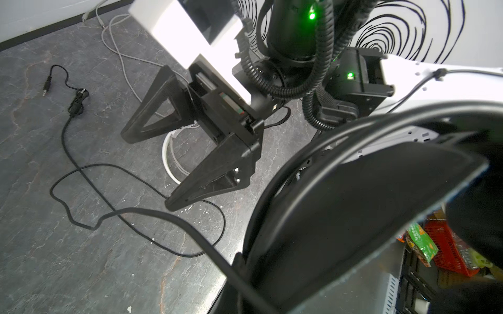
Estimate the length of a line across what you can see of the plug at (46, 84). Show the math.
True size ≈ 4.4 cm
Edge pixels: (45, 94), (49, 75)
Apparent size = √((49 - 45)² + (94 - 75)²) = 19 px
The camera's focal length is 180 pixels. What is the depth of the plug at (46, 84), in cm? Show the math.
Distance from the camera = focal length · true size / apparent size = 180 · 4.4 / 19 = 41.7 cm
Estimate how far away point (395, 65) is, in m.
0.190
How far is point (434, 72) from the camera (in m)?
0.186
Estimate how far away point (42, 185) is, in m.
0.349
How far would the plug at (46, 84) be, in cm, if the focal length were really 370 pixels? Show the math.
Distance from the camera = focal length · true size / apparent size = 370 · 4.4 / 19 = 85.7 cm
